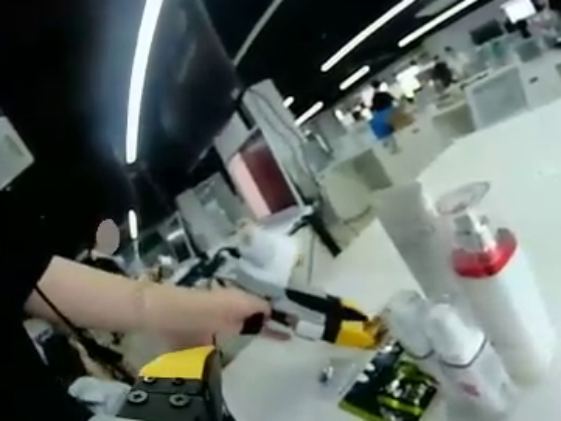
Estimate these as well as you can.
Which sits in front relative to the camera, the taller white bottle near [412, 235] or the red collar near [487, 260]?
=> The red collar.
I want to know how far the smaller white bottle near [463, 359] is from the red collar near [487, 260].
=> 6 cm.
Which is further off, the point at [376, 179] or the smaller white bottle near [463, 359]?
=> The point at [376, 179].
Which is closer to the camera if you compare the point at [429, 93] and the point at [254, 392]?
=> The point at [254, 392].
camera to the point at [317, 62] longer than camera to the point at [513, 56]?
=> Yes.
Out of the point at [431, 153] and the point at [375, 33], which one is the farther away?
=> The point at [375, 33].
How much distance lies between the point at [317, 62] and the taller white bottle near [412, 235], point to point?
=> 531 cm.
What's the 3D distance the point at [375, 33] to the point at [429, 93]?
=> 135 cm.
